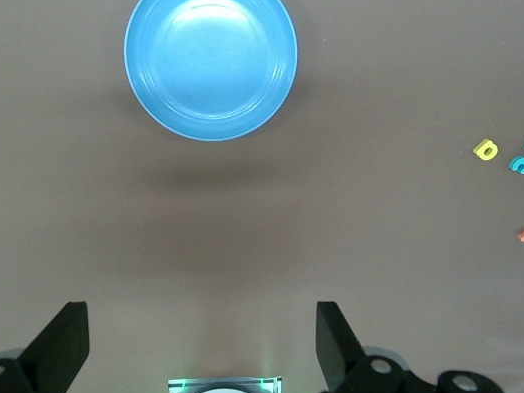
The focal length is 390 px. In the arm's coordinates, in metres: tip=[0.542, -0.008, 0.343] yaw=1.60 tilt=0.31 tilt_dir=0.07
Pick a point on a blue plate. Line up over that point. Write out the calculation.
Blue plate: at (212, 52)
Where the gripper would land: (215, 107)
Offset right in the picture ≈ -0.001 m
Offset up in the picture ≈ 0.065 m
Picture right, in the arm's axes = (cos(yaw), sin(yaw)) = (cos(1.60), sin(1.60)) = (-0.029, 1.000)
Picture up, in the arm's axes = (-sin(yaw), cos(yaw)) = (-1.000, -0.029)
Move = offset right · picture right + offset up · picture up = -0.001 · (-0.029, 1.000) + 0.065 · (-1.000, -0.029) = (-0.065, -0.003) m
Target = tip + move = (0.542, -0.008) + (-0.065, -0.003) = (0.477, -0.011) m
Distance to move = √((-0.065)² + (-0.003)²) = 0.065 m
Already lined up (within 0.02 m)? 0.065 ≥ 0.02, so no
